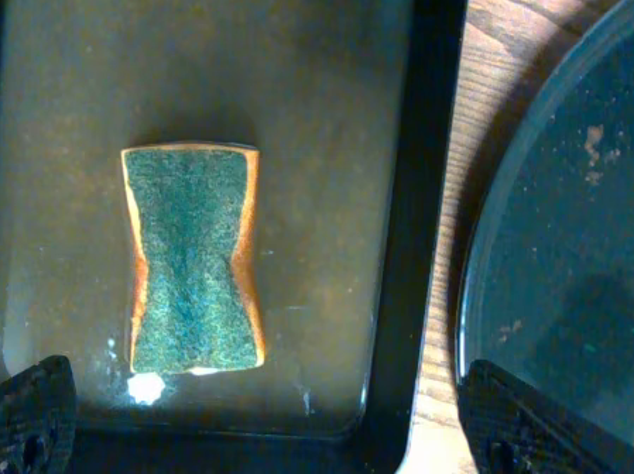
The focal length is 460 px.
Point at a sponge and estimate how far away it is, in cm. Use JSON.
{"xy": [188, 179], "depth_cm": 17.2}
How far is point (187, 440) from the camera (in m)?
0.206
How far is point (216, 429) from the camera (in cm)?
21.1
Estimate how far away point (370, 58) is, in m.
0.203
